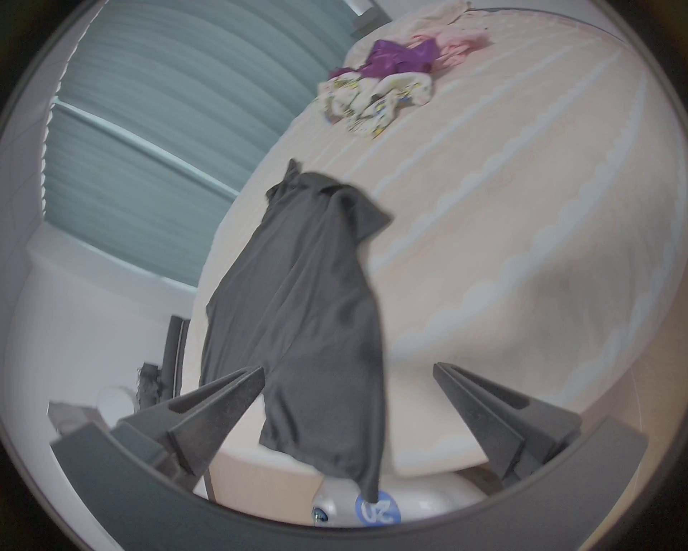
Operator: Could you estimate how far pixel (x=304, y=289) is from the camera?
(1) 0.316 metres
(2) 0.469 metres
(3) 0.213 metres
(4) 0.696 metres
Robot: 3
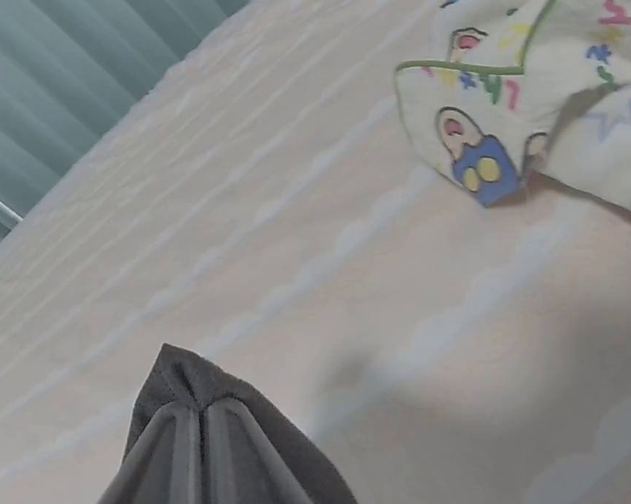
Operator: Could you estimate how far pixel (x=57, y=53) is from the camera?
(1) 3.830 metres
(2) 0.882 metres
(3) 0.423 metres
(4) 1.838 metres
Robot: 2
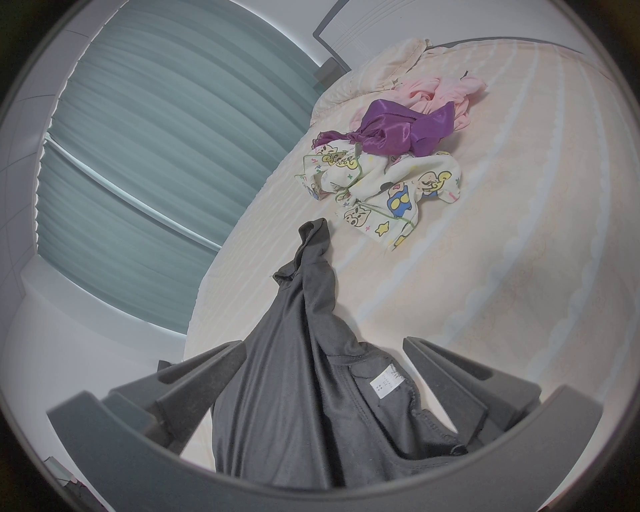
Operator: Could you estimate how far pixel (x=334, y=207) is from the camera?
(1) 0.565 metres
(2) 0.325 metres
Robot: 2
